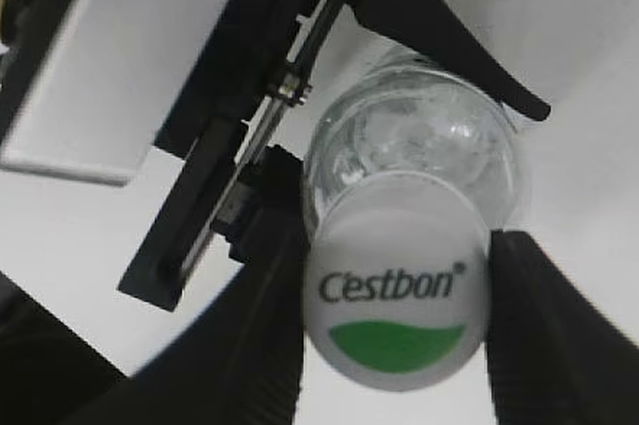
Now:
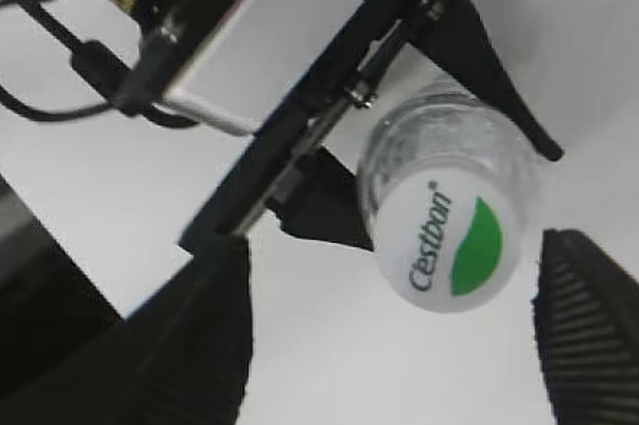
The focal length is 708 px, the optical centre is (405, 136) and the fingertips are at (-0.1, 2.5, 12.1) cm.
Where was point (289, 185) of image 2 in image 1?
[236, 202]
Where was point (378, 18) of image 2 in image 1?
out of view
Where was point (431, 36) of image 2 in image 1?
[365, 2]
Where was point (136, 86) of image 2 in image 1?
out of view
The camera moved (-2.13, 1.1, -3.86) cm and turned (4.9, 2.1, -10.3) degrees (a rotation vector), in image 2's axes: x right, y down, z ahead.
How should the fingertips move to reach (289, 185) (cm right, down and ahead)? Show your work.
Match in image 1: (236, 202)
Lens distortion: small
Without the rotation = (236, 202) rotated by (-4.9, -2.1, 10.3) degrees = (192, 230)
Disparity in x = 192 − 289 = -97 px
Pixels from centre = 192 − 405 = -213 px
Depth = (focal length × move right − pixels from centre × move ahead) ÷ disparity = (708 × (-2.13) − (-213) × (-3.86)) ÷ (-97) = (-1508.04 − 822.18) ÷ (-97) = -2330.22 ÷ (-97) = 24.0 cm
Right of the camera = (x − centre x) × depth ÷ focal length = (289 − 405) × 24.0 ÷ 708 = -3.9 cm
Down from the camera = (y − centre y) × depth ÷ focal length = (185 − 136) × 24.0 ÷ 708 = 1.7 cm
Offset = (right, down, depth) − fingertips = (-3.9, 1.7, 24.0) − (-0.1, 2.5, 12.1) = (-3.8, -0.8, 11.9) cm
If I closed now, would that point be between the fingertips? no
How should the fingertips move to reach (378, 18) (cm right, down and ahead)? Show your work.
Match in image 1: out of view, so can't triangulate
Estimated depth ≈ 22.5 cm
Right of the camera = (x − centre x) × depth ÷ focal length = (378 − 405) × 22.5 ÷ 708 = -0.9 cm
Down from the camera = (y − centre y) × depth ÷ focal length = (18 − 136) × 22.5 ÷ 708 = -3.8 cm
Offset = (right, down, depth) − fingertips = (-0.9, -3.8, 22.5) − (-0.1, 2.5, 12.1) = (-0.8, -6.3, 10.4) cm
If I closed now, would that point be between the fingertips? no
